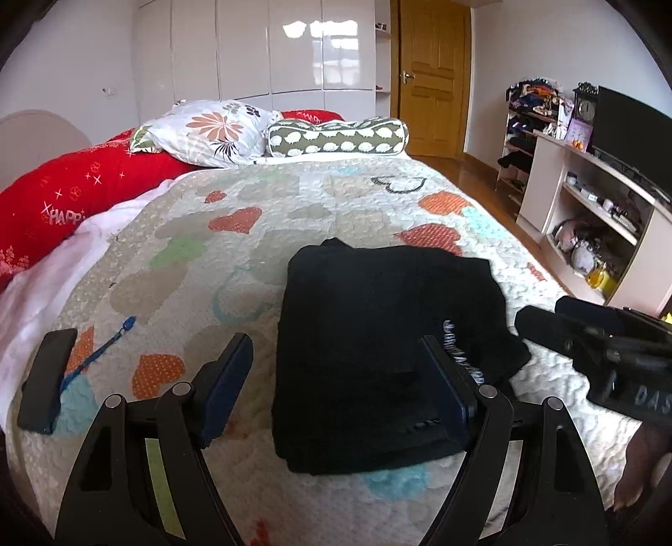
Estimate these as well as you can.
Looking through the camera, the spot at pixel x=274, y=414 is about 5.2 in away.
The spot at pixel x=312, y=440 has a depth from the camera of 4.6 in.
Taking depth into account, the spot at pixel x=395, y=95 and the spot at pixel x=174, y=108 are 93.2 in apart.
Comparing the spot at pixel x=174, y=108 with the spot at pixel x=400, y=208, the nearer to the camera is the spot at pixel x=400, y=208.
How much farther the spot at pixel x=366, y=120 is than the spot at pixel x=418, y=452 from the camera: 23.2 in.
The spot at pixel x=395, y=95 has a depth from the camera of 88.0 in.
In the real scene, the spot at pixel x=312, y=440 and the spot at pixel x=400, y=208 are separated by 14.0 in, point to point.
